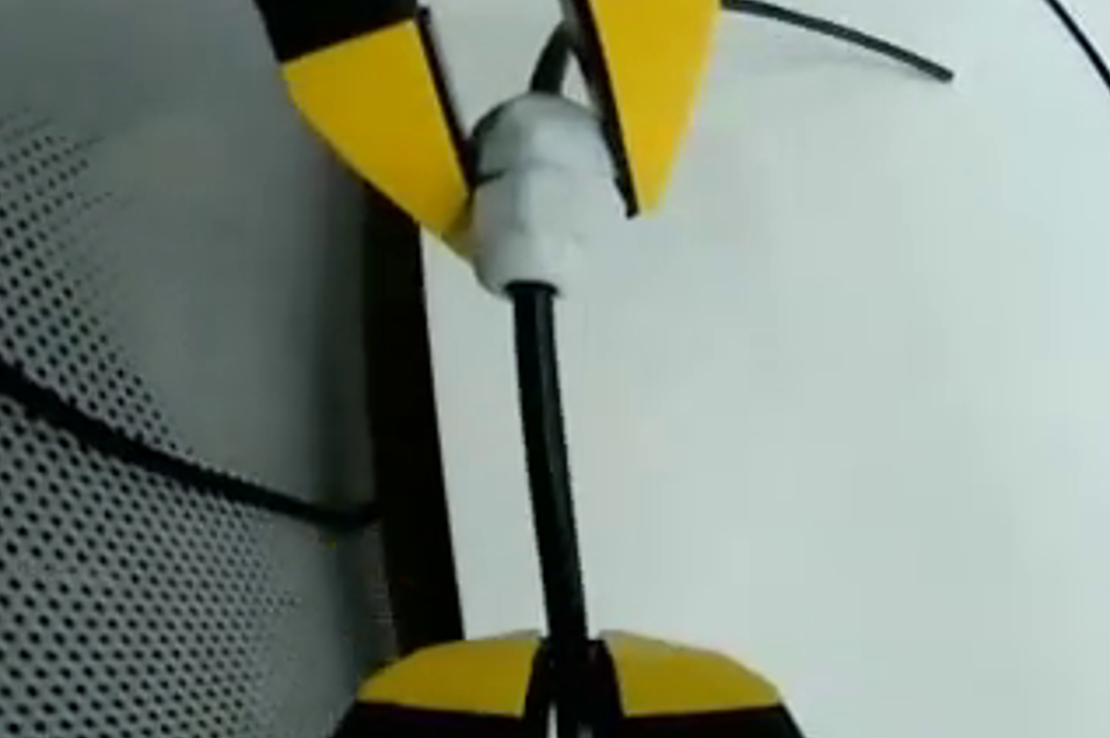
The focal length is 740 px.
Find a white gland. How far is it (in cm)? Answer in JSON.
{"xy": [537, 190], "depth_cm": 10.6}
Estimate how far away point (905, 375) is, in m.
0.240
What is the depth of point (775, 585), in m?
0.202
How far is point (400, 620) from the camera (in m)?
0.186
